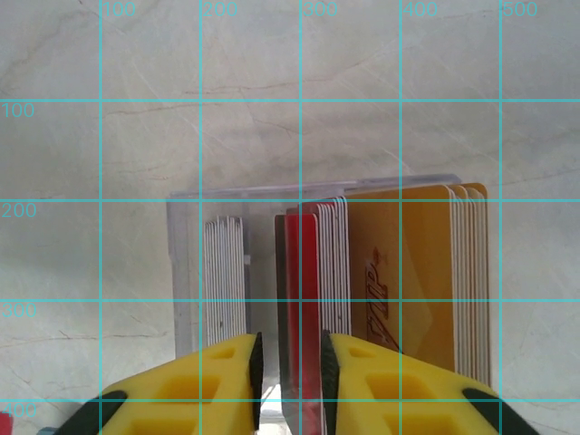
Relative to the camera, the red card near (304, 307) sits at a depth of 4.2 in.
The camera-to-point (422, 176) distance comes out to 6.3 in.
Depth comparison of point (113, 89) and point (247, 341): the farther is point (113, 89).
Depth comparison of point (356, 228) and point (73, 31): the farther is point (73, 31).
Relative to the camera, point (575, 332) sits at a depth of 5.8 in.
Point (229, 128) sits 7.0 in from the camera.
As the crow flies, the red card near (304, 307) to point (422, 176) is 3.5 in.
